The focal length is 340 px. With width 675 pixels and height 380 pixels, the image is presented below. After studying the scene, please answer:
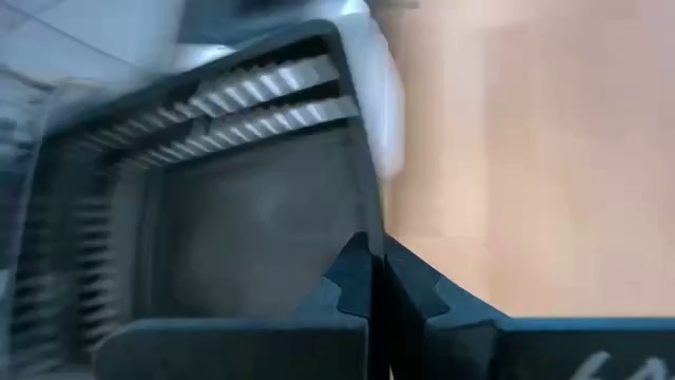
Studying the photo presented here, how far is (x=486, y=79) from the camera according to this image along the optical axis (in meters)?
0.388

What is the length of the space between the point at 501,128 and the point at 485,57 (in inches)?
3.54

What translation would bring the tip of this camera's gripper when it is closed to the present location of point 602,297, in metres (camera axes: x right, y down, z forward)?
(0.227, 0.074, 0.196)

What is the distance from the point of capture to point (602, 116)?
0.334 m

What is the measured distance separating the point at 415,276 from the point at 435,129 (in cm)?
35.2

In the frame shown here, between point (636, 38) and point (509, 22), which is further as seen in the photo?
point (509, 22)

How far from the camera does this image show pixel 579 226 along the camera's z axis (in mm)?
324

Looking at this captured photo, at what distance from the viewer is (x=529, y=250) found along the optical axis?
337 mm

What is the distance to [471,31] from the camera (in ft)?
1.336

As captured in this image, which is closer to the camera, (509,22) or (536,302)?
(536,302)

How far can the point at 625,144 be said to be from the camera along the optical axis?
1.056 feet

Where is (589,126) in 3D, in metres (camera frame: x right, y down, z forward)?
(0.248, -0.067, 0.337)

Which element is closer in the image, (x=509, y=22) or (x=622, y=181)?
(x=622, y=181)

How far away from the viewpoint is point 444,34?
1.378 ft

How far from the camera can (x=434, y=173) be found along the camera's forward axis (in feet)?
1.280

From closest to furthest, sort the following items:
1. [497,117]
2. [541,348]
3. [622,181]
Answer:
[541,348]
[622,181]
[497,117]

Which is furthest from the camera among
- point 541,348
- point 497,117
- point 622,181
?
point 497,117

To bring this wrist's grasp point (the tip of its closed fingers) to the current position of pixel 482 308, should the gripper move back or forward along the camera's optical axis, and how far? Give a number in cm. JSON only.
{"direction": "back", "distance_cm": 4.9}

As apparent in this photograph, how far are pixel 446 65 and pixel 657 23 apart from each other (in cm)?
20.1

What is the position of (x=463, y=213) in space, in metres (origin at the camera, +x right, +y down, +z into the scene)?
(0.133, 0.022, 0.369)

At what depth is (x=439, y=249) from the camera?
14.59 inches

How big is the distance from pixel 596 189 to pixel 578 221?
3.5 cm

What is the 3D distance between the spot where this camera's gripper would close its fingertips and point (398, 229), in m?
0.288

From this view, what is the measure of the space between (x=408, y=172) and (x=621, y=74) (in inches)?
9.07

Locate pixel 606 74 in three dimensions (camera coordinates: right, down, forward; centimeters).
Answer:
(26.9, -12.1, 34.1)

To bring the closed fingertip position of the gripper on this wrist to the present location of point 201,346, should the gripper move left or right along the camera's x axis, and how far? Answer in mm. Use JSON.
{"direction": "left", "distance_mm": 24}

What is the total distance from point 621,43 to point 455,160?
7.81 inches
